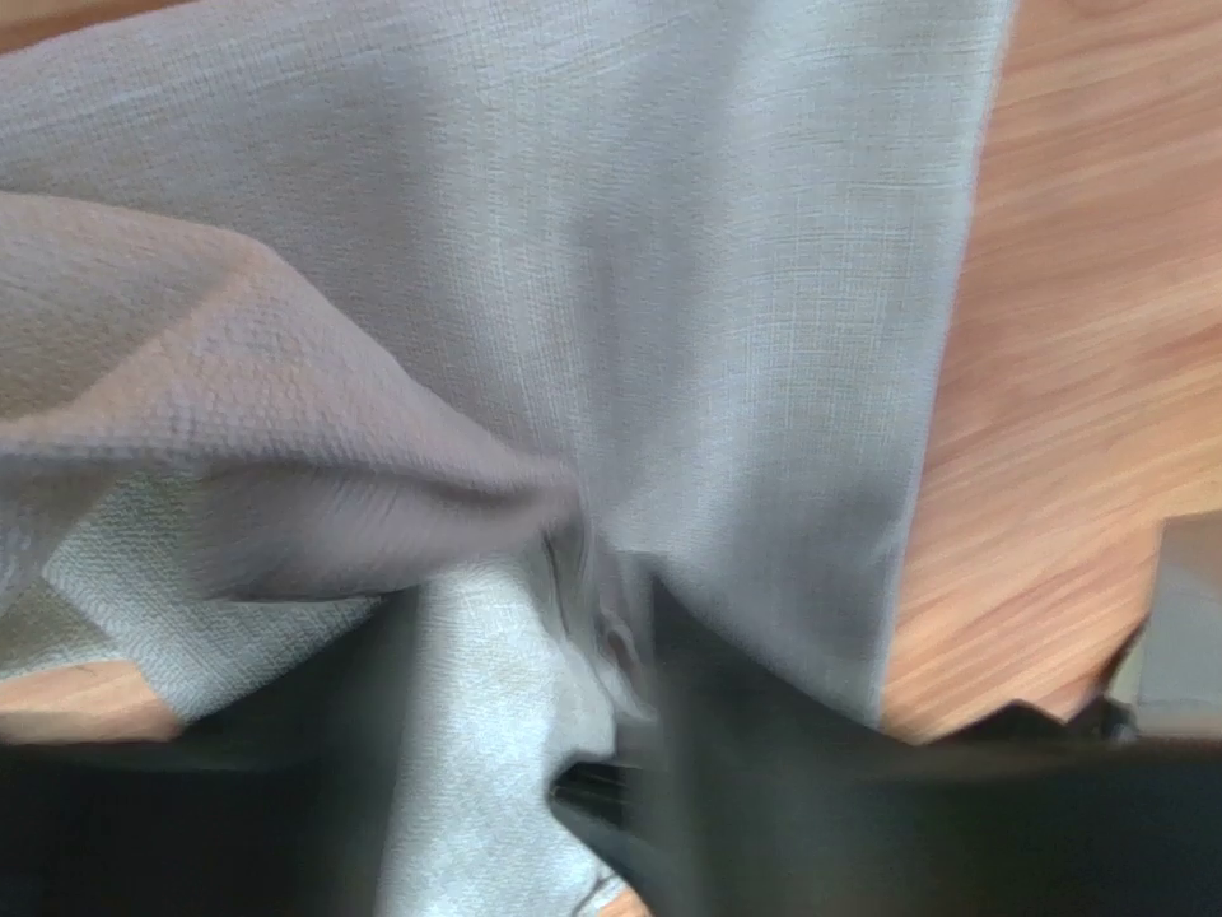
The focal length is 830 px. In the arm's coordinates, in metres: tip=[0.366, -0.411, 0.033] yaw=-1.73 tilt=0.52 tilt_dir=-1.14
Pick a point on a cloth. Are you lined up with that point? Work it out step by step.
Cloth: at (231, 294)
Where the gripper would land: (519, 547)
Error right in the picture ≈ -0.042 m
Error up in the picture ≈ 0.058 m
Picture right, in the arm's axes = (cos(yaw), sin(yaw)) = (cos(-1.73), sin(-1.73)) = (-0.159, -0.987)
Picture up, in the arm's axes = (-sin(yaw), cos(yaw)) = (0.987, -0.159)
Move = error right * picture right + error up * picture up = -0.042 * (-0.159, -0.987) + 0.058 * (0.987, -0.159) = (0.064, 0.032) m
New position = tip + move = (0.366, -0.411) + (0.064, 0.032) = (0.430, -0.379) m
Distance to move = sqrt(0.064^2 + 0.032^2) = 0.072 m
Lined up (within 0.02 m)? 0.072 >= 0.02, so no
